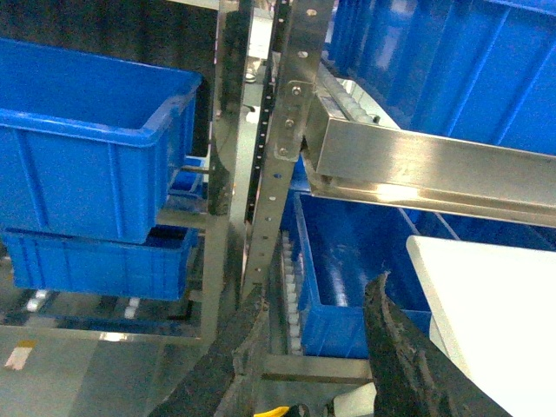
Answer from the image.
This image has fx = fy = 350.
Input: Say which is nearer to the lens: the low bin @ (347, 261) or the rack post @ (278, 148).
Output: rack post
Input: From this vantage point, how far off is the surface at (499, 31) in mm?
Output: 343
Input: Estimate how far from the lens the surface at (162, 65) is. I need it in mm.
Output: 650
